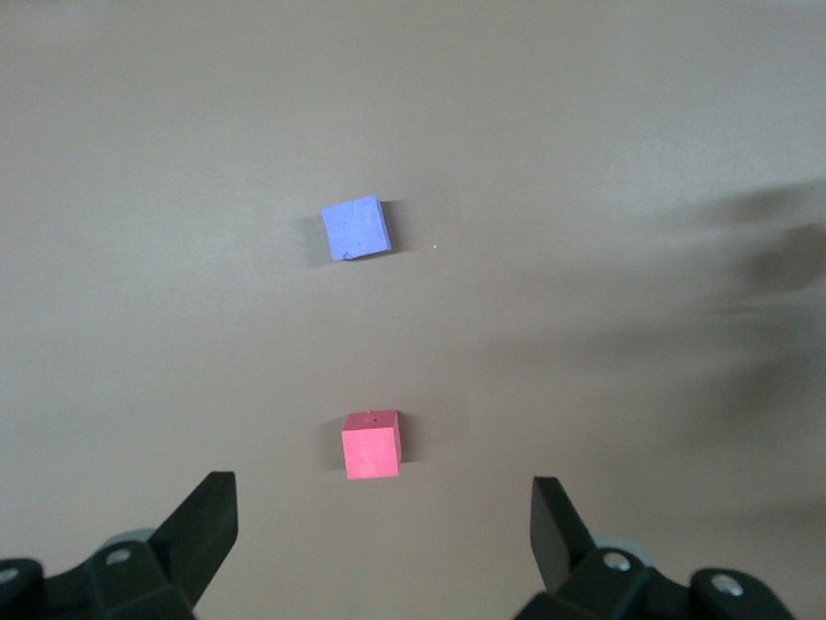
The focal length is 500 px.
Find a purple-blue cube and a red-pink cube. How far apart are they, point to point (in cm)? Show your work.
Purple-blue cube: at (355, 229), depth ≈ 54.4 cm
Red-pink cube: at (372, 446), depth ≈ 57.5 cm
Gap in the image plane ≈ 24.4 cm
Depth gap = 57.5 − 54.4 = 3.1 cm
Distance = √(gap in the image plane² + depth gap²) = √(24.4² + 3.1²) = 24.6 cm
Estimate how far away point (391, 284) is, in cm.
60.5
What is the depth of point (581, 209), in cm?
58.8
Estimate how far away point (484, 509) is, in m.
0.640
